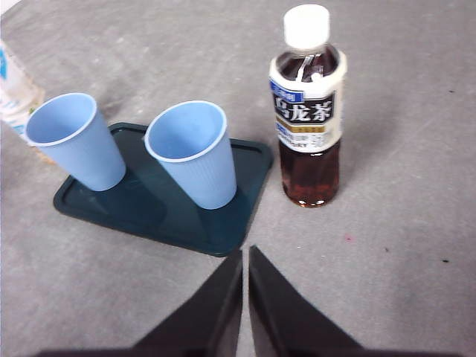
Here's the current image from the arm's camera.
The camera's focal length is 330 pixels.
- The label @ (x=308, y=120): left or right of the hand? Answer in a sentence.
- To bring the tool in line with the label @ (x=308, y=120), nudge it right.
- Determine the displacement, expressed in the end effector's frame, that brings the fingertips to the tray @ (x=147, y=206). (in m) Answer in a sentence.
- The fingertips will meet the tray @ (x=147, y=206) after a gripper-frame move of 0.118 m to the left, 0.109 m down and 0.265 m forward.
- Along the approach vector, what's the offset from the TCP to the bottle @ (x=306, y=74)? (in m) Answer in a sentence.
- Moving straight along its axis, the tool tip reaches the level of the bottle @ (x=306, y=74) after 0.162 m.
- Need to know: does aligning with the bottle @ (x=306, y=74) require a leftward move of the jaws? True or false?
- false
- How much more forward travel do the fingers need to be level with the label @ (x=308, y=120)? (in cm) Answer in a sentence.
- The label @ (x=308, y=120) lies ahead of the gripper tips, along the gripper axis, by 17.4 cm.
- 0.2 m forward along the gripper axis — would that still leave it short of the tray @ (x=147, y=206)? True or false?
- true
